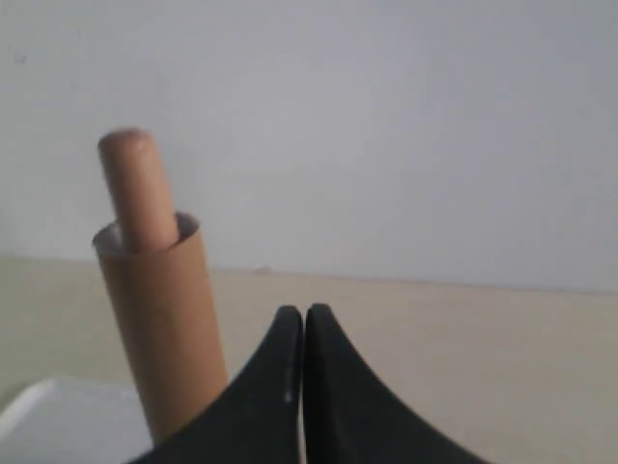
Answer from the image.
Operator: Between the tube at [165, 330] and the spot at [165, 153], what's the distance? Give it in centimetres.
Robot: 43.4 cm.
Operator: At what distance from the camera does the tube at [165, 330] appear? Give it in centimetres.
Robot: 22.9 cm.
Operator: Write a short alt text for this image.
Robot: Dark gripper fingers in front of a brown tube with a narrower cylinder poking out of its top.
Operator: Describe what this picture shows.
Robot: A narrow brown cylinder sticks out of a wider brown tube on the left, near a pale object on a light tan surface, with dark pointed gripper fingers at the bottom and a plain pale wall behind.
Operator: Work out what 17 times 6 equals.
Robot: 17 times 6 equals 102.
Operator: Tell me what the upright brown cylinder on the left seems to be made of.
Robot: It looks like it's made of cardboard or thick brown paper.
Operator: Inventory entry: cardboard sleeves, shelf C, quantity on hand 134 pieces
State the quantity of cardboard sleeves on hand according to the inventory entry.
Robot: The entry lists 134 pieces on hand.
